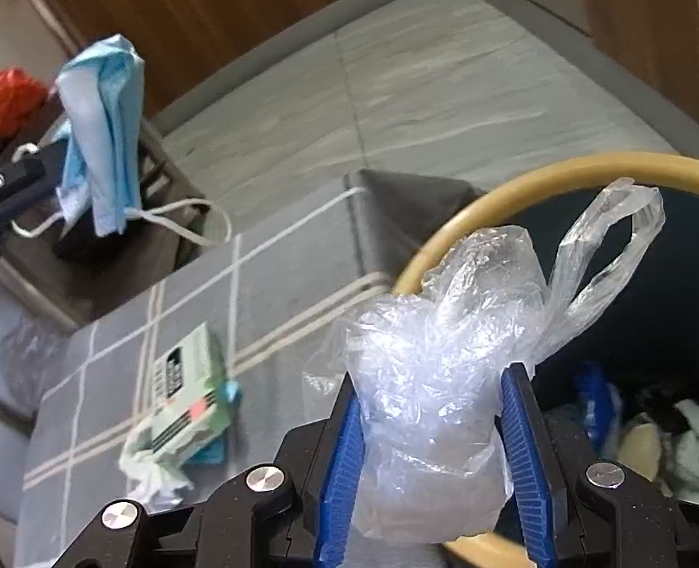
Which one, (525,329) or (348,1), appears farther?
(348,1)

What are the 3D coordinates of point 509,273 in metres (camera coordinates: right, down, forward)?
(0.043, -0.003, 0.129)

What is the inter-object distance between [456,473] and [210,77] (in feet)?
5.92

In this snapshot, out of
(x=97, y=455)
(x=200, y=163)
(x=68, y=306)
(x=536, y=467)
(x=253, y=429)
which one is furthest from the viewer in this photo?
(x=200, y=163)

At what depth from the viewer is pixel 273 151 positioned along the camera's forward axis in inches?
45.98

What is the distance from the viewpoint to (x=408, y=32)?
1257mm

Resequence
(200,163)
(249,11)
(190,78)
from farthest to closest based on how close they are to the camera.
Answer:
(190,78) → (249,11) → (200,163)

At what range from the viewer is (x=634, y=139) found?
0.62 m

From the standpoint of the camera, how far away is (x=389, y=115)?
1001 mm

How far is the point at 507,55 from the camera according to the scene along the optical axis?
93.1 cm

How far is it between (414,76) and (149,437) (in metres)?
0.96

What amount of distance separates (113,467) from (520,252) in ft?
1.41

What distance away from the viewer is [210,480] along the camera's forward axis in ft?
1.10

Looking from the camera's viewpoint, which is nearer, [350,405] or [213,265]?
[350,405]

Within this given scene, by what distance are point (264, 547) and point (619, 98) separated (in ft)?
2.69

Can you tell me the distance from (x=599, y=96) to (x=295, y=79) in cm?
97.4

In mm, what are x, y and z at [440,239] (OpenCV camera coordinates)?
(57, -28, 312)

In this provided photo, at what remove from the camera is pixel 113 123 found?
0.17 metres

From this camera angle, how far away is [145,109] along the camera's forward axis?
1699 millimetres

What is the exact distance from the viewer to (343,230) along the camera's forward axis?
1.401ft

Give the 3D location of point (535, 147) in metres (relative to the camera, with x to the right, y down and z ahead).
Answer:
(0.287, -0.215, 0.716)

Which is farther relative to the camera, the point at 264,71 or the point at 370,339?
the point at 264,71

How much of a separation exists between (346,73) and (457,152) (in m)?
0.61
